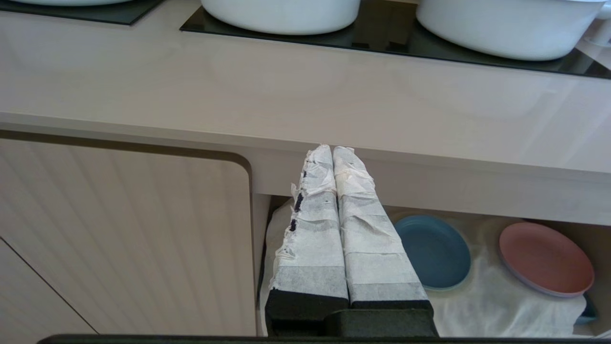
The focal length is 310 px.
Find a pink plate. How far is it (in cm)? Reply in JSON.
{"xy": [543, 258], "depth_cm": 76.7}
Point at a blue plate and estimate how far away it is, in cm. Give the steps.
Location: (432, 251)
Edge pixels: (419, 215), (455, 285)
Apparent size = √((455 − 419)² + (285 − 215)²) = 79 px
Actual size ≈ 18.3 cm
Distance from the camera = focal length × actual size ÷ apparent size = 310 × 18.3 ÷ 79 = 71.8 cm
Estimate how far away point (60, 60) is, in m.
0.419
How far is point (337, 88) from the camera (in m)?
0.438
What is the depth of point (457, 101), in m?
0.449
